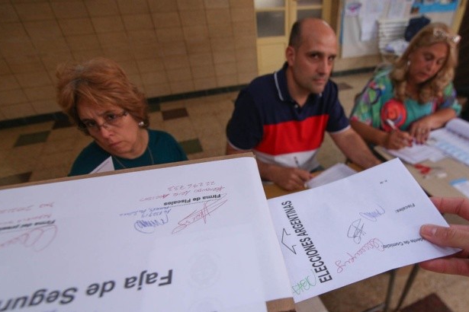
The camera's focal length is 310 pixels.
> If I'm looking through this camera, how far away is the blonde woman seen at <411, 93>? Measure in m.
1.382 meters
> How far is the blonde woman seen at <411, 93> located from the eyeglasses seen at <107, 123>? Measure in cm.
121.1 centimeters
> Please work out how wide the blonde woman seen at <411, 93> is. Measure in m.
0.372 meters
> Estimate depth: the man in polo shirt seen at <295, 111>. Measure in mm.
1198 millimeters
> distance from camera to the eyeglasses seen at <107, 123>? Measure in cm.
91.6 centimeters
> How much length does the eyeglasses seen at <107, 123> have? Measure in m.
0.145 meters
